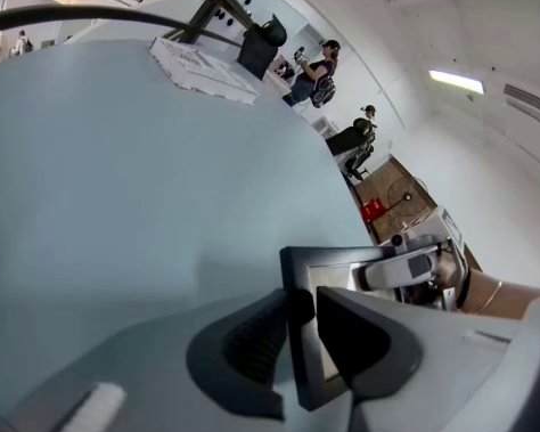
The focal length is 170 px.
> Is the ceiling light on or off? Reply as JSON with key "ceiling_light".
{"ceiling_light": "on"}
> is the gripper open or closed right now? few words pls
Closed or nearly closed
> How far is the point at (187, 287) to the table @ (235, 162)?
0.176 meters
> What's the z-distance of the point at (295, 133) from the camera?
0.565 meters
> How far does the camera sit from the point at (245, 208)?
0.202 meters
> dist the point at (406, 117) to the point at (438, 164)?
1.424 meters
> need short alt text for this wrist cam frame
Gripper at a dark frame on a pale tabletop
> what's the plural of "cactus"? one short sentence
The plural of "cactus" is "cacti" or "cactuses".
